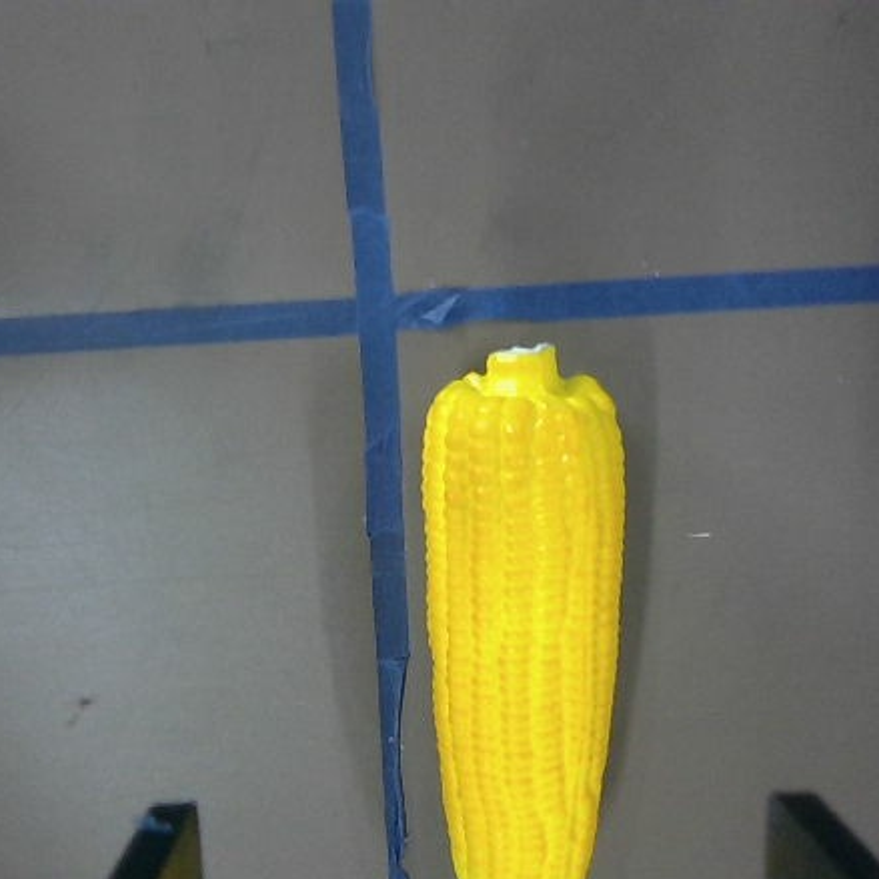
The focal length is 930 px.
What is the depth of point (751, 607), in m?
0.28
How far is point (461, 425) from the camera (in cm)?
22.0
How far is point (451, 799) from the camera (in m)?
0.26
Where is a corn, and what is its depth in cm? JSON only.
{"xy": [521, 445], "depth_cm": 21.6}
